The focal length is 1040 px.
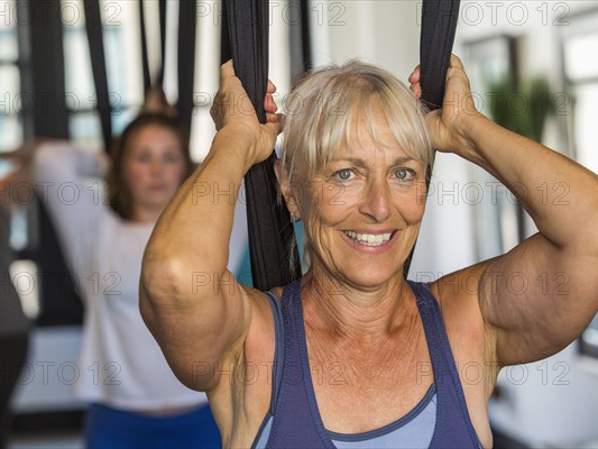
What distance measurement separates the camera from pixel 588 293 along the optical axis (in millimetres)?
1534

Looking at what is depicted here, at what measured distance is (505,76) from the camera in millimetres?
4654

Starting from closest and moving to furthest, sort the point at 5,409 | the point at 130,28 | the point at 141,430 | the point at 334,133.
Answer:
1. the point at 334,133
2. the point at 141,430
3. the point at 5,409
4. the point at 130,28

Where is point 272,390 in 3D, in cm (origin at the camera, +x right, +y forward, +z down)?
(-4, 152, 24)

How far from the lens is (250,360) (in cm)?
157

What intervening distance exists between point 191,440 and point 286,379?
1.30 metres

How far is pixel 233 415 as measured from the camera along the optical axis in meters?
1.58

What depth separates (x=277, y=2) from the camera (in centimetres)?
510

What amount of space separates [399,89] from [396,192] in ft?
0.57

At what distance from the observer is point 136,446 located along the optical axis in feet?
8.90

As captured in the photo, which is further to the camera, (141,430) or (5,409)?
(5,409)

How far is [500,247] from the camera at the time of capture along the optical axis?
498 cm

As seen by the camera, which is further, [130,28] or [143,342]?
[130,28]

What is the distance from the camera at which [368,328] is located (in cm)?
167

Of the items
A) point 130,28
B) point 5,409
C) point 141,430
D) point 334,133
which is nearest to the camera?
point 334,133

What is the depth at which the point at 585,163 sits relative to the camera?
4.18 metres

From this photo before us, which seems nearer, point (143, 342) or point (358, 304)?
point (358, 304)

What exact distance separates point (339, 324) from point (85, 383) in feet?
4.57

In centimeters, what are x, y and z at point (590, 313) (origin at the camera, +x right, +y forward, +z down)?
(44, 157, 14)

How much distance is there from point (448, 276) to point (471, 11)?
3.63 m

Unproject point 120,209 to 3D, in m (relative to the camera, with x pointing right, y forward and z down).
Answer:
(-0.53, 3.05, -0.04)

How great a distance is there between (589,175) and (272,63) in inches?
159

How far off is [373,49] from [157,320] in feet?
13.3
